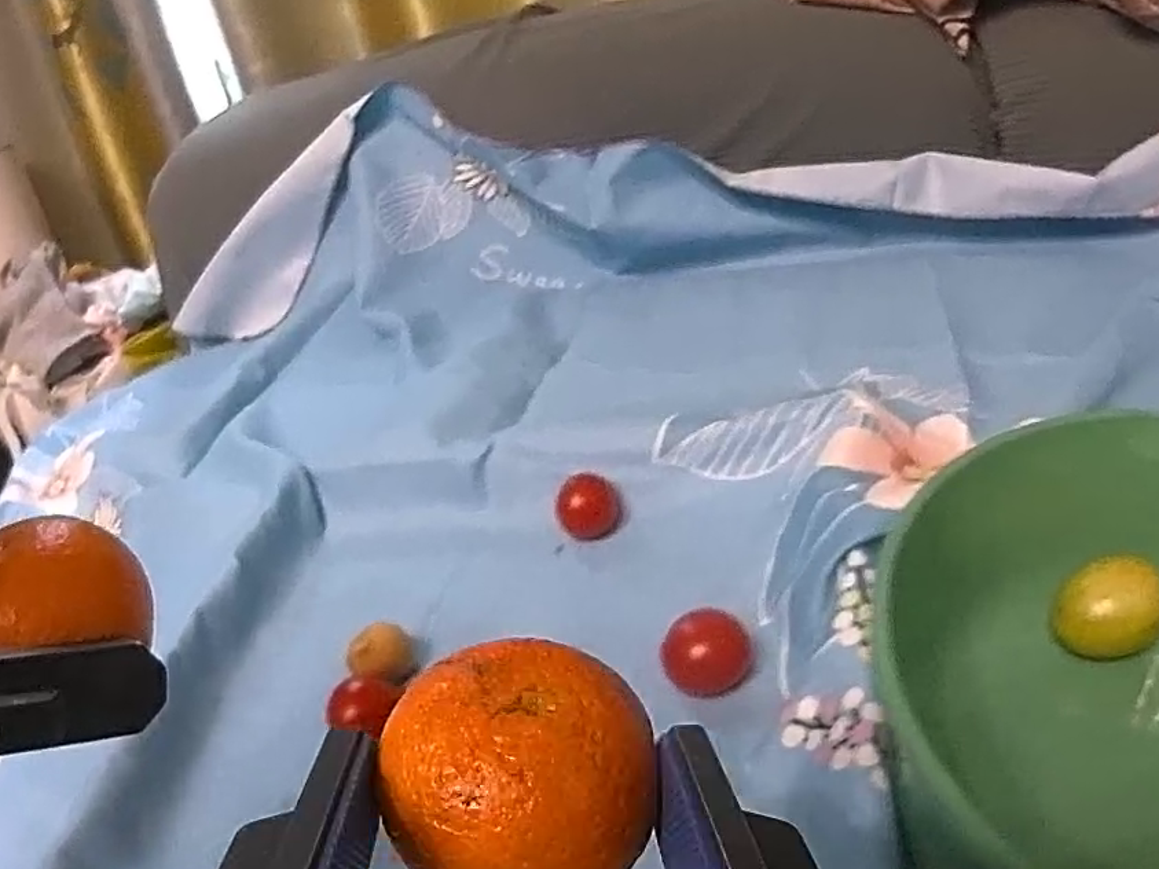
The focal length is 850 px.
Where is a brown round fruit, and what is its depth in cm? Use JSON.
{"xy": [519, 780], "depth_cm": 10.3}
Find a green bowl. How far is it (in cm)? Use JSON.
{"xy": [1122, 767], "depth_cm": 21.5}
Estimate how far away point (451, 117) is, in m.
0.61
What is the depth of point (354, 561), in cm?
41.5
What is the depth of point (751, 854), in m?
0.09
